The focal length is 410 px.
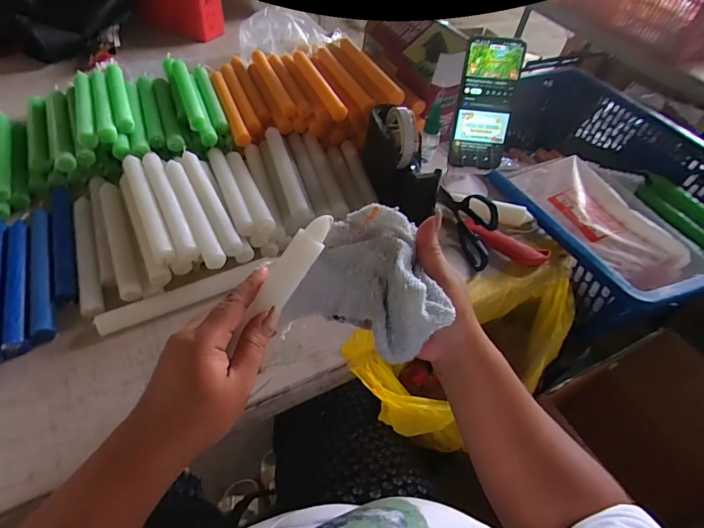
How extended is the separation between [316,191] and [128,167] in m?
0.250

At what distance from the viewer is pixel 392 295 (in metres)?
0.320

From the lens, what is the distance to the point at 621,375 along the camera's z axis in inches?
34.22

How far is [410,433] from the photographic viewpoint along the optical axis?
0.463 meters

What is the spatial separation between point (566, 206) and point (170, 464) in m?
0.668

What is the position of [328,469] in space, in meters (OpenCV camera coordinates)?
(-0.029, 0.254, 0.505)

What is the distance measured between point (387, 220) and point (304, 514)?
299 millimetres

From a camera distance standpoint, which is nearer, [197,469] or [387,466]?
[387,466]

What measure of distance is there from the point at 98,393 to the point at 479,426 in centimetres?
35.3

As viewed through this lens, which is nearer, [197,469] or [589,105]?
[589,105]

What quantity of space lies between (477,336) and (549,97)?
81.4 centimetres

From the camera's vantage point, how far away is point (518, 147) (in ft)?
3.232

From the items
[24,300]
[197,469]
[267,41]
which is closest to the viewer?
[24,300]

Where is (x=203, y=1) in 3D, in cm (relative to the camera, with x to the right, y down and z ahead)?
(-32.8, -57.8, 89.7)

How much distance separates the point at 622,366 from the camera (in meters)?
0.865

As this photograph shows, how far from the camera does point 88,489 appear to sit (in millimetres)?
248

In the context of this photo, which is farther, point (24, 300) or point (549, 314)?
point (549, 314)

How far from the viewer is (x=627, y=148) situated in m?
0.865

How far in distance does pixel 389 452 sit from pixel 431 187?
1.120 ft

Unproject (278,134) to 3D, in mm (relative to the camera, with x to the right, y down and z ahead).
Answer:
(-111, -194, 614)

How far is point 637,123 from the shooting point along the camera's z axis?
2.782ft

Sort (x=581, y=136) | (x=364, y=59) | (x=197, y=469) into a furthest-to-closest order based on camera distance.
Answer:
1. (x=197, y=469)
2. (x=581, y=136)
3. (x=364, y=59)

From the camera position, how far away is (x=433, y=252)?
33.5 cm
